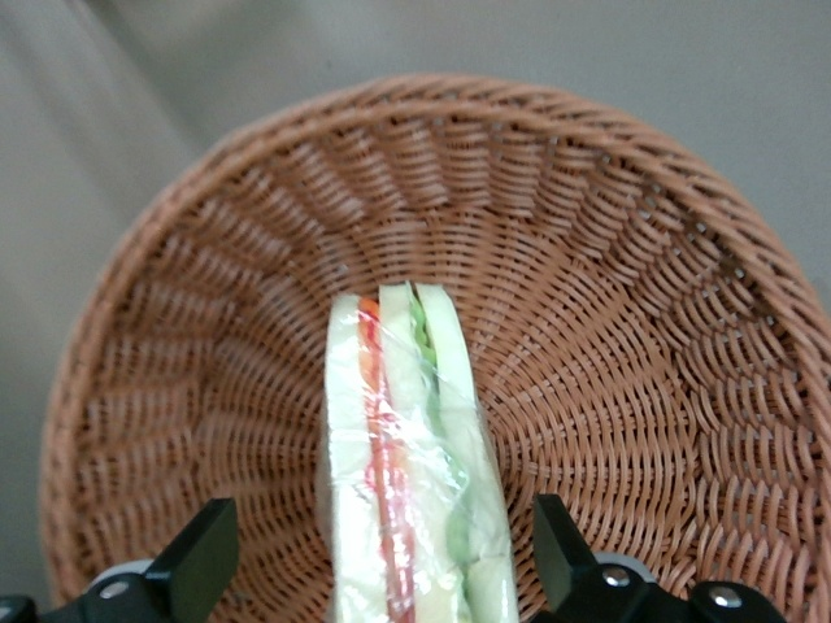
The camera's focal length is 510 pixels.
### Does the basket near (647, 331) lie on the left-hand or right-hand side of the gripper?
Right

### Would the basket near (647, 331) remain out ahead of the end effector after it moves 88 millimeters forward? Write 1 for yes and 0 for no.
0

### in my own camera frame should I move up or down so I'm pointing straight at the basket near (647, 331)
Up

